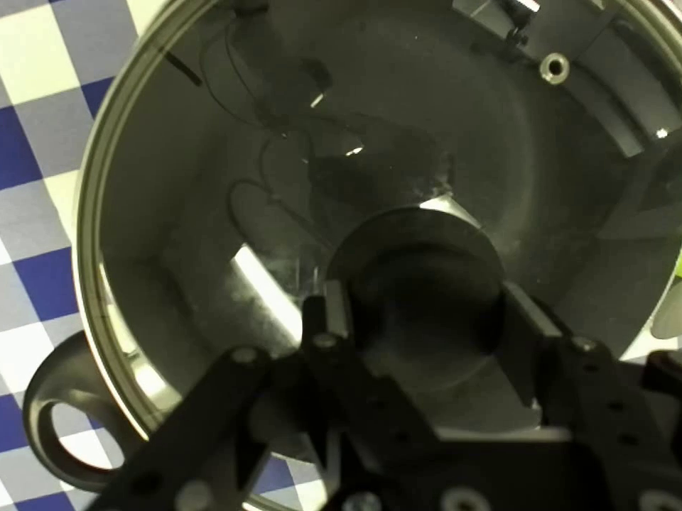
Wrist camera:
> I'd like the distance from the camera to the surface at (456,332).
15.5 cm
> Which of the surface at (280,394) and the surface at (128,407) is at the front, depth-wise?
the surface at (280,394)
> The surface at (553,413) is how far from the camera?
12.3 cm
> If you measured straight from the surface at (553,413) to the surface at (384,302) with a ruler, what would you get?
5.3 cm
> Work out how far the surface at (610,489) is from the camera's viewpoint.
7.6 cm
